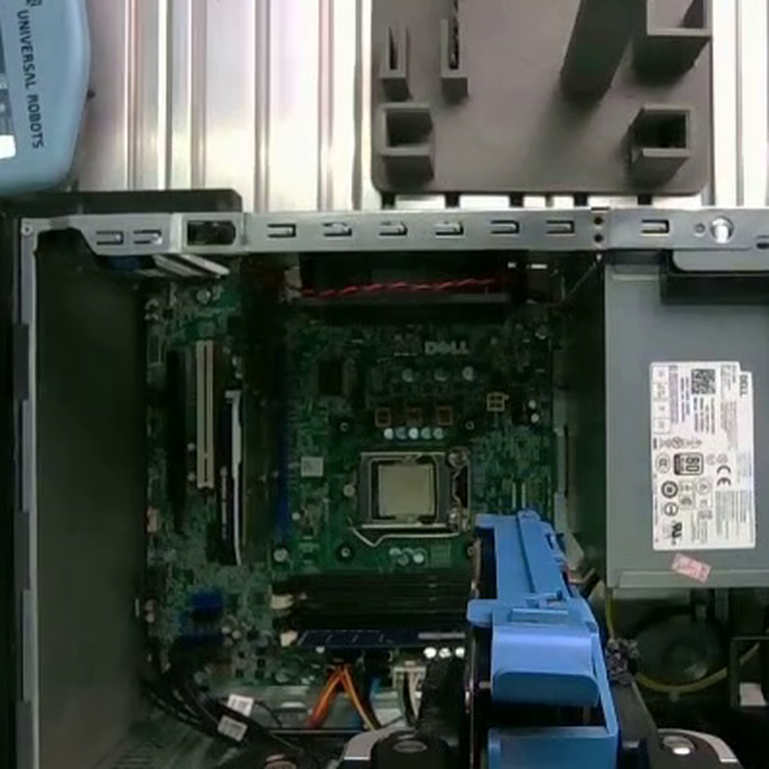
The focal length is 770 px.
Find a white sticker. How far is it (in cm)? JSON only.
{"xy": [700, 400], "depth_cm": 31.6}
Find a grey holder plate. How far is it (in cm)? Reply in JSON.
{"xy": [485, 111], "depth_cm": 46.6}
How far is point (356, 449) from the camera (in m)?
0.455
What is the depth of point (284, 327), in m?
0.455
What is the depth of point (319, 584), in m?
0.448
